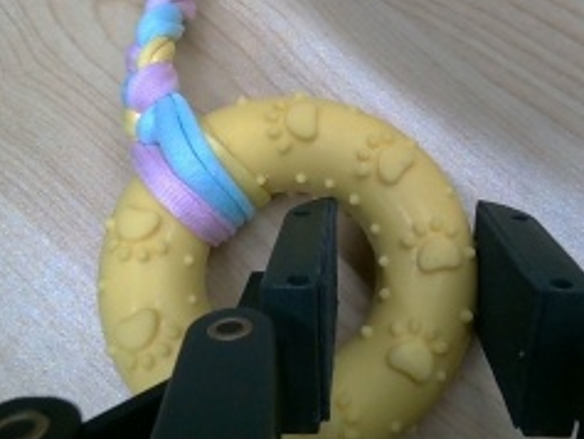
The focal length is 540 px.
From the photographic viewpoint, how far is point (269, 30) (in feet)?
0.41

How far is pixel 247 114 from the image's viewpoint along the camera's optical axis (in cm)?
9.3

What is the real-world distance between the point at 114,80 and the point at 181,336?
0.07 metres

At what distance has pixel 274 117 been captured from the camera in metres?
0.09

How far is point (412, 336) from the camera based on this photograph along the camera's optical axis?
3.51 inches

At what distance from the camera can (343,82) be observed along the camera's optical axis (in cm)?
12.1

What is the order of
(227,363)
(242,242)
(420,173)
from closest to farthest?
1. (227,363)
2. (420,173)
3. (242,242)

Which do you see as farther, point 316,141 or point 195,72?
point 195,72

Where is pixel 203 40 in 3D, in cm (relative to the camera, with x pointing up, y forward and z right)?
(4.1, 12.8, -2.0)

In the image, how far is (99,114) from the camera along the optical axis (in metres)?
0.13

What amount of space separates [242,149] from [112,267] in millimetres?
31

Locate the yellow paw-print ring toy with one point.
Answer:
(425,262)

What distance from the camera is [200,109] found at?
0.406 ft

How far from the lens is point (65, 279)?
0.390ft

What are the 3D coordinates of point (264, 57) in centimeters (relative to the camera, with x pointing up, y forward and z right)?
(3.7, 12.5, -0.6)

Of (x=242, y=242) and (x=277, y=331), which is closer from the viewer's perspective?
(x=277, y=331)

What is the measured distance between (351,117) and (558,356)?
48mm

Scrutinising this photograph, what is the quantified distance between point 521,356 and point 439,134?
58 millimetres
